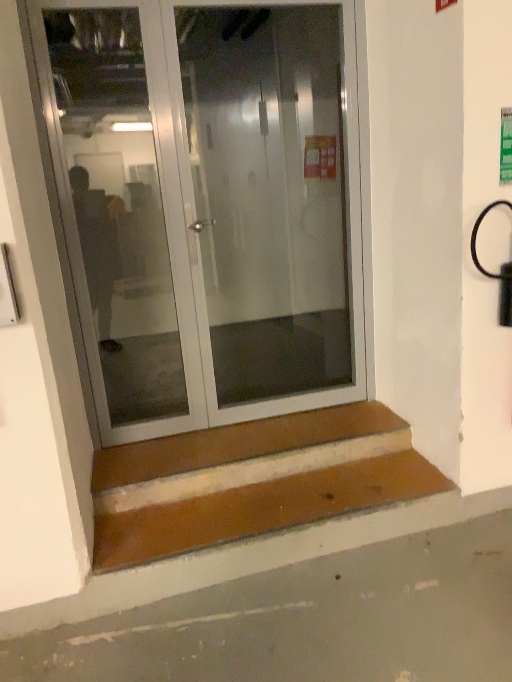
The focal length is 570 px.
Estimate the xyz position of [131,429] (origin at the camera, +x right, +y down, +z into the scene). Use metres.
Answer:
(-0.63, 0.49, 2.88)

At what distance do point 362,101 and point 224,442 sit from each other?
1.76m

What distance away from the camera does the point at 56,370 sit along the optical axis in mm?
2016

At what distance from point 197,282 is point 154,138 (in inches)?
27.3

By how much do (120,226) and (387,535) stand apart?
3.36 meters

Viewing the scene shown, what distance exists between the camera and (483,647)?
1838 mm

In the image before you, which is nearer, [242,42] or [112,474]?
[112,474]

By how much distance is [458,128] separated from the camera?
2.13 metres

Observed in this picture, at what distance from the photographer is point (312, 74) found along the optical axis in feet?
15.8

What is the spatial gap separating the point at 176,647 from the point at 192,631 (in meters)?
0.08

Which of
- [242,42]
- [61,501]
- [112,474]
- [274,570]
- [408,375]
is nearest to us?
[61,501]

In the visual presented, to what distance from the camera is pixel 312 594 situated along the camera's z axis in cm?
212

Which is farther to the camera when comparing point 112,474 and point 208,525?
point 112,474

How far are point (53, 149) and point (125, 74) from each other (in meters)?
2.35

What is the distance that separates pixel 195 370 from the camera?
2867 millimetres

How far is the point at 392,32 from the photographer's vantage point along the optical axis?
2.44 meters

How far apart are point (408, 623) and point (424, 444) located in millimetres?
943

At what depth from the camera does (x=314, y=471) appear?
2.66m

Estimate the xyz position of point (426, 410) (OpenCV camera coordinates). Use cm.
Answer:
(81, 36, 266)

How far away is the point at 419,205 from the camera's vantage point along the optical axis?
2455 millimetres

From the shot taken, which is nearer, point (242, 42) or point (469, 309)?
point (469, 309)

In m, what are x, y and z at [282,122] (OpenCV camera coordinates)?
(0.24, -1.81, 4.86)

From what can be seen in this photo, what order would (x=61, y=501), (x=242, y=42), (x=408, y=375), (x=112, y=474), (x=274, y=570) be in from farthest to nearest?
(x=242, y=42) > (x=408, y=375) > (x=112, y=474) > (x=274, y=570) > (x=61, y=501)
